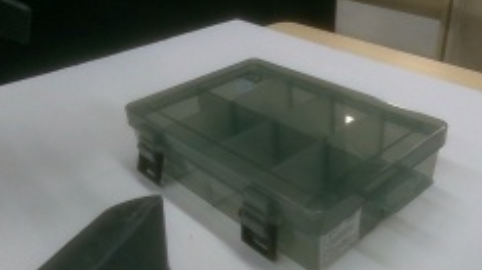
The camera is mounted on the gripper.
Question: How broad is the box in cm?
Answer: around 20.9 centimeters

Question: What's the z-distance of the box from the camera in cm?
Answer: around 27.6 centimeters

